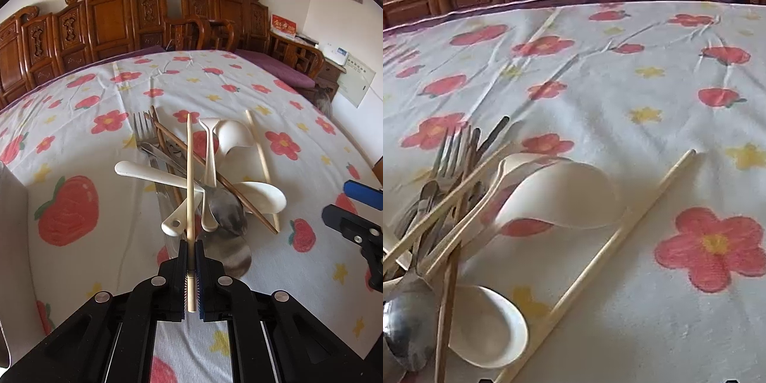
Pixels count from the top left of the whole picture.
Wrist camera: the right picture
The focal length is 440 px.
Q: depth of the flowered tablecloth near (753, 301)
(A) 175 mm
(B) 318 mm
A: A
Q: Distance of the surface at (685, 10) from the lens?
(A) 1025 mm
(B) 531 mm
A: B
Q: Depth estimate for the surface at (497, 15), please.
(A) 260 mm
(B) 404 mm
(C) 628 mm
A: C
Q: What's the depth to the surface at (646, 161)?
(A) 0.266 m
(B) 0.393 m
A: A
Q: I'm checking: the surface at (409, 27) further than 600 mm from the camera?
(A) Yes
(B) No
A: A
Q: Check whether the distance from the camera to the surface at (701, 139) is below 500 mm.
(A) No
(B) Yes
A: B
